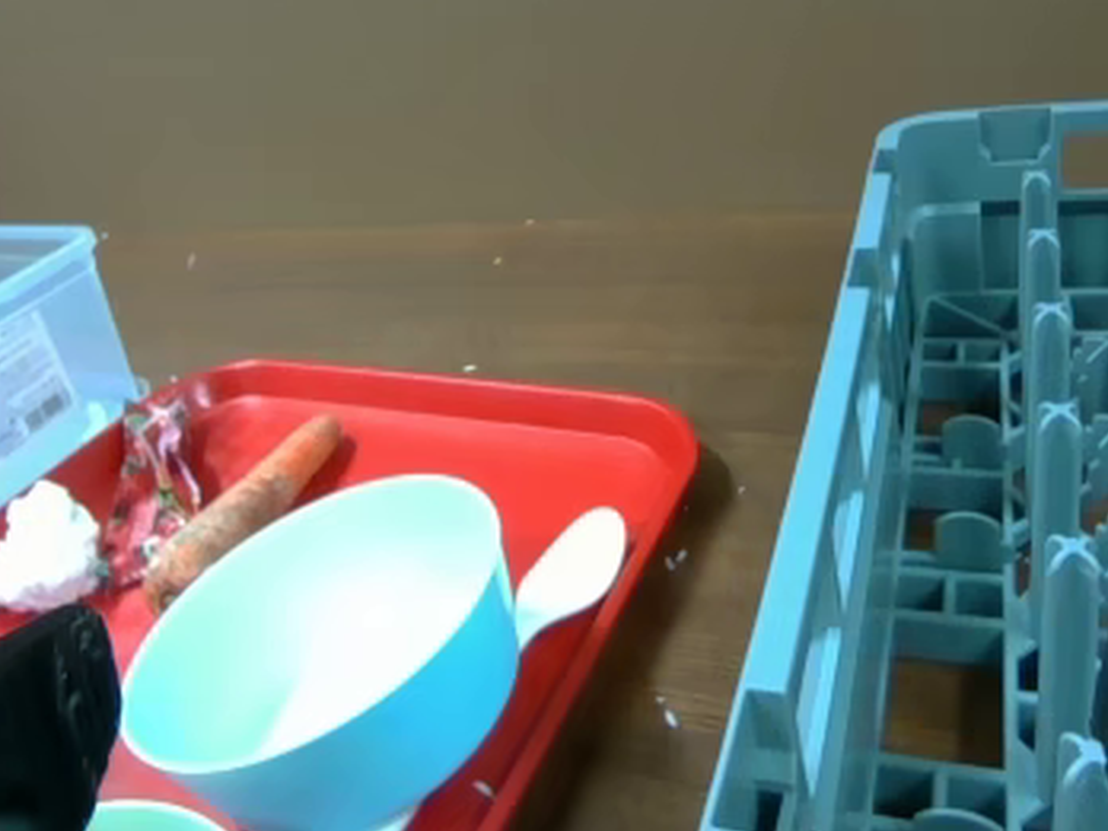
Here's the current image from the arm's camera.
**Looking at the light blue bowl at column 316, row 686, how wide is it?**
Best guess: 10.7 cm.

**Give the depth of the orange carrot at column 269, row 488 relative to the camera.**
The camera is 41.6 cm from the orange carrot at column 269, row 488.

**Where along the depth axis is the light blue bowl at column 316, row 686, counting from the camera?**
Roughly 34.1 cm.

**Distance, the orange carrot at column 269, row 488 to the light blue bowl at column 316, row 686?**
The distance is about 9.9 cm.

